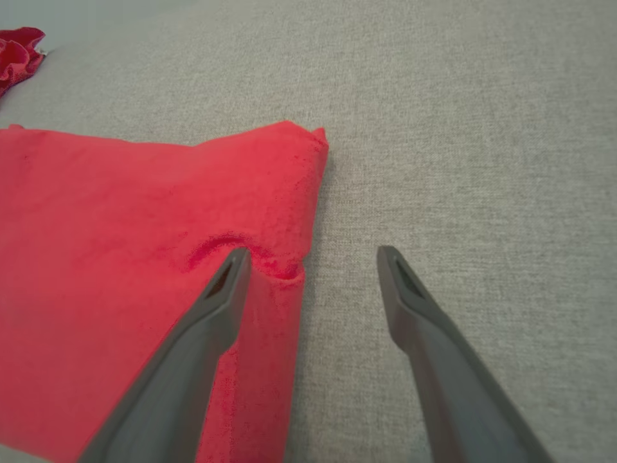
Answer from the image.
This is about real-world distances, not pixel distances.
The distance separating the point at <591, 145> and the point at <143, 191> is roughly 21 cm.
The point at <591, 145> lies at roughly 13 cm from the camera.
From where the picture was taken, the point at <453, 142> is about 15 cm away.
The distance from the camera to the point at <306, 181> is 14 cm.
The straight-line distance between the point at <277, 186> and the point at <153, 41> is 26 cm.
